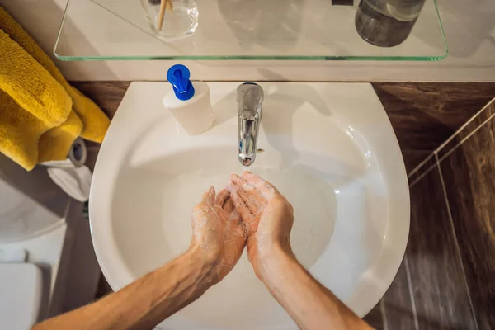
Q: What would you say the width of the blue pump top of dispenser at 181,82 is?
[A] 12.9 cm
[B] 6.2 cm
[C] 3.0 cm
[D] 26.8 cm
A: C
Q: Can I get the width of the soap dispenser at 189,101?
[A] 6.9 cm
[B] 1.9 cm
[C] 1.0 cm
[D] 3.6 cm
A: A
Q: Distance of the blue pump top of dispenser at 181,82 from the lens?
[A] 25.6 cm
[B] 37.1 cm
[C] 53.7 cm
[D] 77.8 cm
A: D
